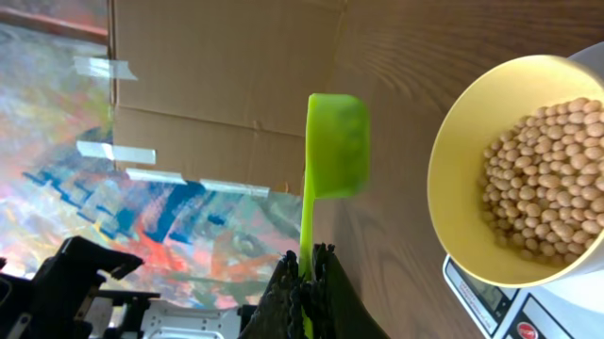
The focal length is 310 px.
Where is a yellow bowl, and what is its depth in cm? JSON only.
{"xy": [535, 81], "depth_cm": 16.2}
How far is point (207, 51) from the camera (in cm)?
84.0
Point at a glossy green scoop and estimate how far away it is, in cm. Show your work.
Pixel: (336, 175)
Endpoints: (304, 185), (359, 188)
Size in pixels = sqrt((359 - 304)^2 + (188 - 185)^2) = 55 px
True size ≈ 2.1 cm
Depth = focal length * true size / size in pixels = 310 * 2.1 / 55 = 11.8 cm
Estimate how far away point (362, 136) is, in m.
0.114
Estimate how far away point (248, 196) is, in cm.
105.7
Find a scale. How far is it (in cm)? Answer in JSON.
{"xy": [554, 310], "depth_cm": 18.0}
